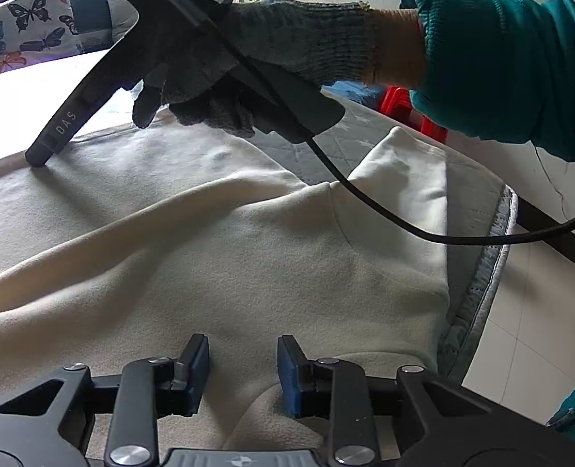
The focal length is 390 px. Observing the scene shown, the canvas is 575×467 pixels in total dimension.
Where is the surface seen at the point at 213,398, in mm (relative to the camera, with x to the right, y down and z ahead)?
(-30, 69, 146)

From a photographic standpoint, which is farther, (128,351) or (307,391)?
(128,351)

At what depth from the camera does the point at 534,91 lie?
0.200m

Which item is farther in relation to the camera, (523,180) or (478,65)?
(523,180)

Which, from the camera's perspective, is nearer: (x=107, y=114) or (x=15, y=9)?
(x=107, y=114)

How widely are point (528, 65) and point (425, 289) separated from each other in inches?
6.30

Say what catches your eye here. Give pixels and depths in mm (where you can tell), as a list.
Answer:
- black cable [451,240]
- cream garment [169,251]: 210 mm
- teal sleeve [525,65]: 193 mm
- grey knitted glove [310,37]: 197 mm

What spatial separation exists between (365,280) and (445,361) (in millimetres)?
68

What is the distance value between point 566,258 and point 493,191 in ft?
6.758

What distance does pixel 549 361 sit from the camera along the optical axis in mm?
1155

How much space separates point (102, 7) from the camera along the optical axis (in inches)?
68.20

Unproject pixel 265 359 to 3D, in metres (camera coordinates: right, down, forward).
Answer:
(-0.009, 0.057, 0.167)

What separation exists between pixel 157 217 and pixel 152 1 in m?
0.128

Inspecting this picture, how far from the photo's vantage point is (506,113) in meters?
0.218

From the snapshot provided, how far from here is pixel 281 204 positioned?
0.269 metres

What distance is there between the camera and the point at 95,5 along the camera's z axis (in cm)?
169.5

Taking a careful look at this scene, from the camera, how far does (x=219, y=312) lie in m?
0.184

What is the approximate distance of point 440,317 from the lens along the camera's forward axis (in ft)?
0.650
